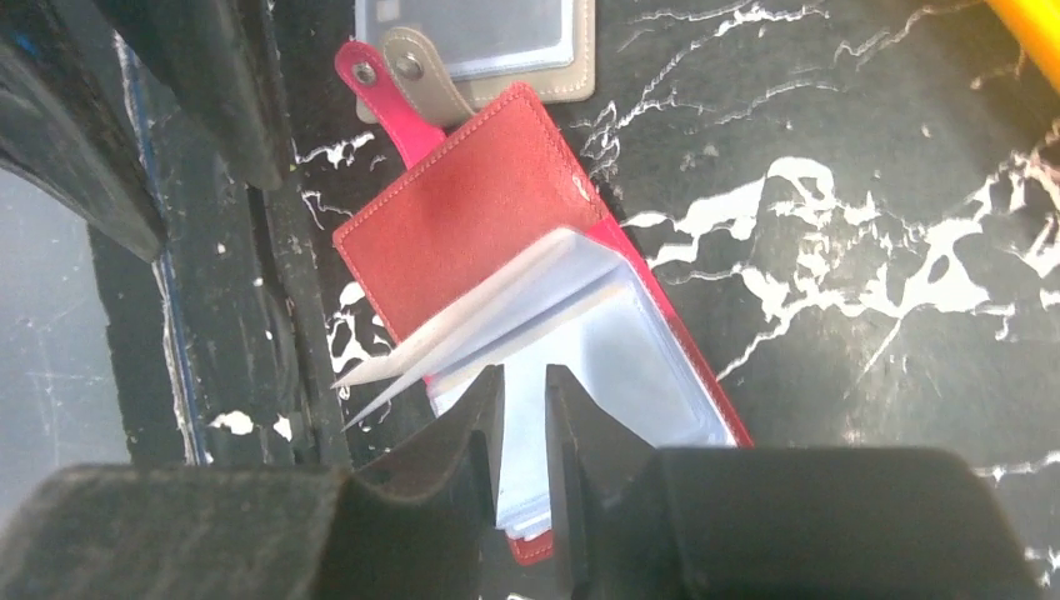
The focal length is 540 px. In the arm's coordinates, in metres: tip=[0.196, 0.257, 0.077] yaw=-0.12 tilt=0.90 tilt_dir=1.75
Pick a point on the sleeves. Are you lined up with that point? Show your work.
Sleeves: at (600, 363)
Spot straight below the gripper: (570, 354)
Offset right in the picture ≈ 0.011 m
Offset up in the picture ≈ -0.003 m
Picture right, in the arm's axes = (cos(yaw), sin(yaw)) = (cos(-0.12), sin(-0.12)) = (0.993, -0.120)
Picture up, in the arm's axes = (-sin(yaw), cos(yaw)) = (0.120, 0.993)
Move = offset right * picture right + offset up * picture up = 0.011 * (0.993, -0.120) + (-0.003) * (0.120, 0.993) = (0.011, -0.004) m
Goal = tip + move = (0.196, 0.257) + (0.011, -0.004) = (0.207, 0.253) m
Length of the move = sqrt(0.011^2 + (-0.004)^2) = 0.012 m
Lined up (within 0.02 m)? 0.012 < 0.02, so yes
